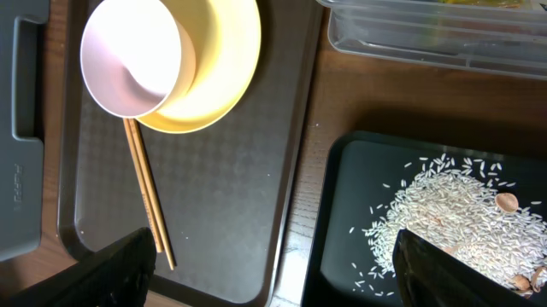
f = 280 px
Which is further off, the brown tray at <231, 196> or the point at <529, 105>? The brown tray at <231, 196> is the more distant one.
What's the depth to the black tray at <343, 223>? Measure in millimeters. I'd estimate 268 millimeters.
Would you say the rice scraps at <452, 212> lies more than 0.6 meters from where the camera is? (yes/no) No.
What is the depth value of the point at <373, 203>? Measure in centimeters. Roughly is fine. 26 centimeters.
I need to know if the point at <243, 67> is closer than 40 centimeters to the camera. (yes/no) Yes.
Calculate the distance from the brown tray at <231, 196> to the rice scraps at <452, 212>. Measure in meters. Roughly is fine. Just about 0.21 meters.
